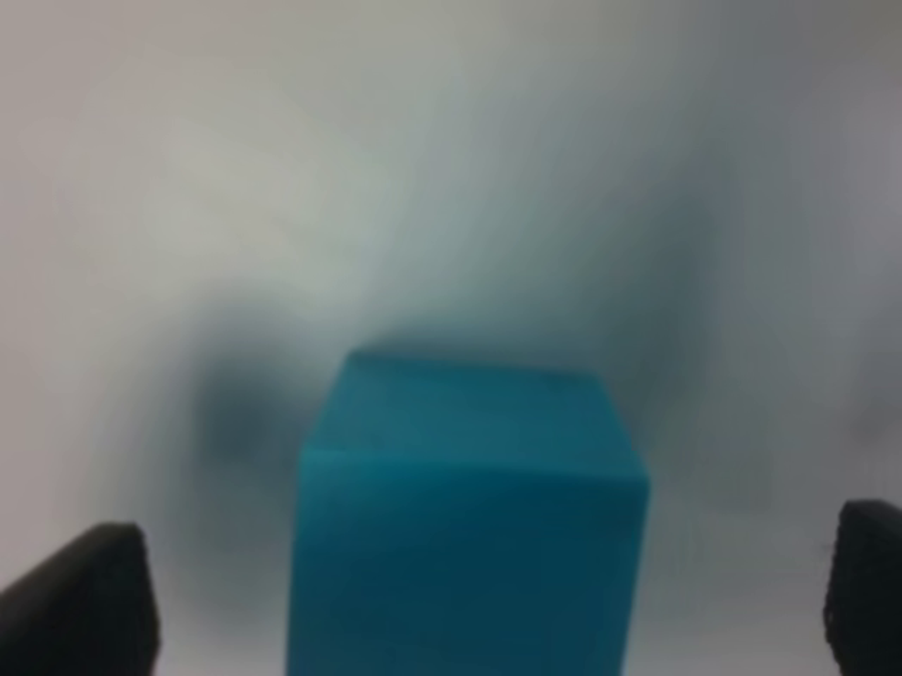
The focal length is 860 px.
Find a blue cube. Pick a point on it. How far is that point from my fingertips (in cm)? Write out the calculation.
Where the fingertips would meet: at (471, 552), depth ≈ 12.0 cm
Blue cube: at (474, 496), depth ≈ 10.4 cm
Ahead = object depth - fingertip depth = 10.4 - 12.0 = -1.6 cm
Right of the fingertips ≈ 0.0 cm
Down from the fingertips ≈ -1.1 cm
Straight-line distance = √(ahead² + right² + down²) = √((-1.6)² + 0.0² + (-1.1)²) = 1.9 cm
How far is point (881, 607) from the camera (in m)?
0.106
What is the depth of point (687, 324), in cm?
13.6
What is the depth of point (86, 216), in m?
0.131
